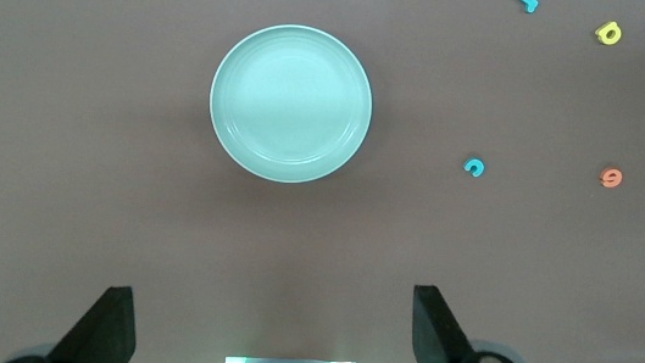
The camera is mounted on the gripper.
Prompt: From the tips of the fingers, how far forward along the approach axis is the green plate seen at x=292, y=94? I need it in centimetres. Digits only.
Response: 43.6

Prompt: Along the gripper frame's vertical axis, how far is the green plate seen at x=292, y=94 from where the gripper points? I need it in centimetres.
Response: 5.3 up

